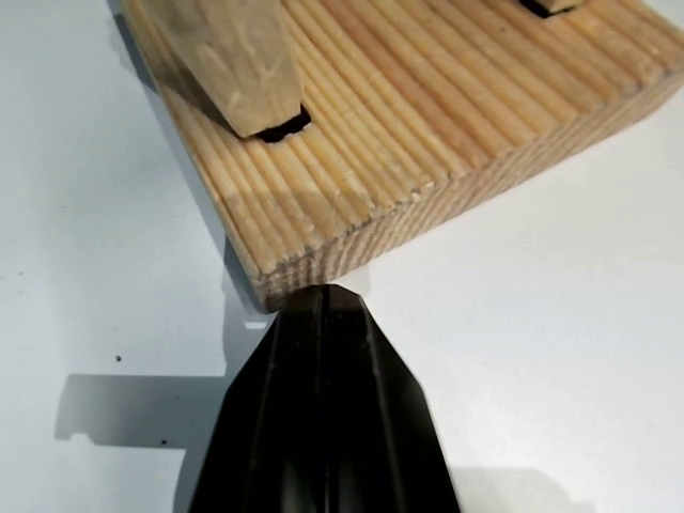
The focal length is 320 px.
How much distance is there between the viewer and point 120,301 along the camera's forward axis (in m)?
0.103

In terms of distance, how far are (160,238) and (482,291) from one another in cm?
10.8

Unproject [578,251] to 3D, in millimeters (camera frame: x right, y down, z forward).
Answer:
(82, -8, 109)

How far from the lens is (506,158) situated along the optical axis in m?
0.094

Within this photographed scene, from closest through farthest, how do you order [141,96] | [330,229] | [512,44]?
[330,229] → [512,44] → [141,96]

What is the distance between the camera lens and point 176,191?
116mm

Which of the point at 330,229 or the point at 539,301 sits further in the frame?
the point at 539,301

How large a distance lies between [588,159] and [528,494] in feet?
0.381

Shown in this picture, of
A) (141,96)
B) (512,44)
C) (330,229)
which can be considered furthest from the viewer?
(141,96)

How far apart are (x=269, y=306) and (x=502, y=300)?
0.073m

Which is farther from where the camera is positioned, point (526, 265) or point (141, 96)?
point (141, 96)

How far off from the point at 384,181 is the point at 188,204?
0.231ft

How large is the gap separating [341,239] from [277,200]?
0.020 metres

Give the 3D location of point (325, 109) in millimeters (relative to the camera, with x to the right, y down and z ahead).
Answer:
(-3, -49, 96)

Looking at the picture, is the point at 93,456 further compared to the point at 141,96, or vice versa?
the point at 141,96

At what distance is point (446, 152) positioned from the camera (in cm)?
8.9

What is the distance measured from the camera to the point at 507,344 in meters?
0.099

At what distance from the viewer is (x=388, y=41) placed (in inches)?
4.18

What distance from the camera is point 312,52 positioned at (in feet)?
0.344

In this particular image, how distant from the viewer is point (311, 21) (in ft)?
0.365

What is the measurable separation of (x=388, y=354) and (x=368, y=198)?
4.1 cm

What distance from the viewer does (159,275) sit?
0.347ft

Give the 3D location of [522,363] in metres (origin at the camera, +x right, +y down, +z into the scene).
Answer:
(0.056, 0.026, 0.097)
